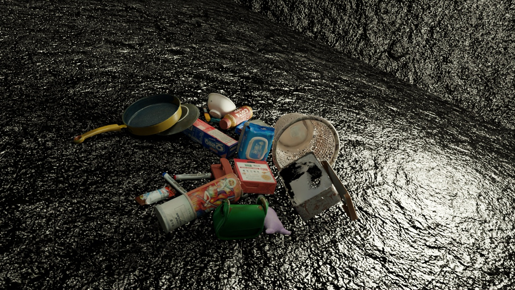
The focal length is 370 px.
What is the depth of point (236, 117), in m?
1.407
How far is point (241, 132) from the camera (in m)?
1.232
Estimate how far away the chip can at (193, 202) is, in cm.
92.9
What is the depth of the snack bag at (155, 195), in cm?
98.0
